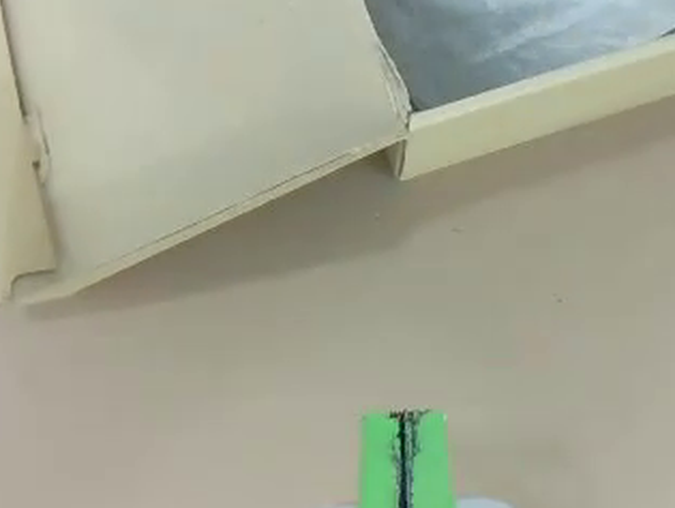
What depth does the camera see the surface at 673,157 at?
About 37.2cm
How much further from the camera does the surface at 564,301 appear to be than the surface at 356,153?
About 10.9cm
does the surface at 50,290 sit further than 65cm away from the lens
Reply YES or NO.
NO
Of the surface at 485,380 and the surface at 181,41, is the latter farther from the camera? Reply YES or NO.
NO
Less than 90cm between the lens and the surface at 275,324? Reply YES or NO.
YES
